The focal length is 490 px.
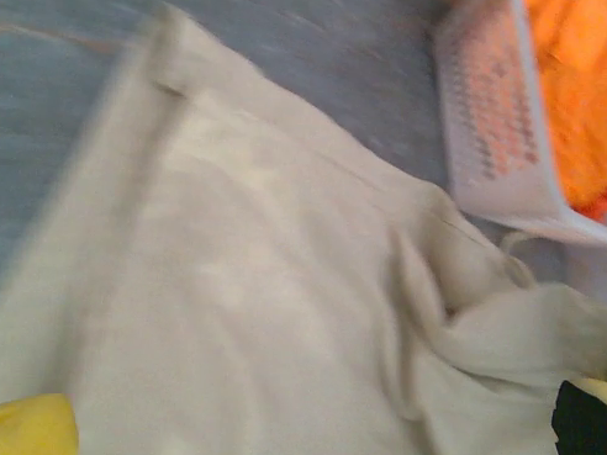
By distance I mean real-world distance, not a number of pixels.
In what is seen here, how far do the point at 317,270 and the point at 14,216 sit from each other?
171 millimetres

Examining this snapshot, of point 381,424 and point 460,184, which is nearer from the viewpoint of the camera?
point 381,424

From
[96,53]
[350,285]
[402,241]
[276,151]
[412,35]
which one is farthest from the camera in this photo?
[412,35]

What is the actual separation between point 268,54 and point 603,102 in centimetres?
42.8

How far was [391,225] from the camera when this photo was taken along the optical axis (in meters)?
0.363

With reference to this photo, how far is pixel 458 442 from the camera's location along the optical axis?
0.998ft

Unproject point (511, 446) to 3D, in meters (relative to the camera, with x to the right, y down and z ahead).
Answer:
(0.133, 0.141, 0.308)

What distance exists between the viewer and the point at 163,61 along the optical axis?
274 mm

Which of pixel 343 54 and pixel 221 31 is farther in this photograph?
pixel 343 54

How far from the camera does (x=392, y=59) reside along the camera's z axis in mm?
439

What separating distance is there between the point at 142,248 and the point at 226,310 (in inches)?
2.24

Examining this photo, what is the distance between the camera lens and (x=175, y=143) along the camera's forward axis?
0.872 ft

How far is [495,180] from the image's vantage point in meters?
0.401

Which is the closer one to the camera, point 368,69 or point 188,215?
point 188,215

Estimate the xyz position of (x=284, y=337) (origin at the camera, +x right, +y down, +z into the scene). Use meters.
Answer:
(-0.011, 0.065, 0.286)

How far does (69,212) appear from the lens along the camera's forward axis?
0.728ft

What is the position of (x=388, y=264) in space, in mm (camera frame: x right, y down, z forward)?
(61, 27, 349)

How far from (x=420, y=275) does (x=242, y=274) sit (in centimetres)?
13.5

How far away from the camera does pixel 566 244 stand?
24.80 inches

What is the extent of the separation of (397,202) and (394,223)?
0.020m

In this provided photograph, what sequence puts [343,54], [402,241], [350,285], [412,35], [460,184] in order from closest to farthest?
[350,285], [402,241], [343,54], [460,184], [412,35]

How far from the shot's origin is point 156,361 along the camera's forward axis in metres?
0.233

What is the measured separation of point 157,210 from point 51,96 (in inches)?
2.84
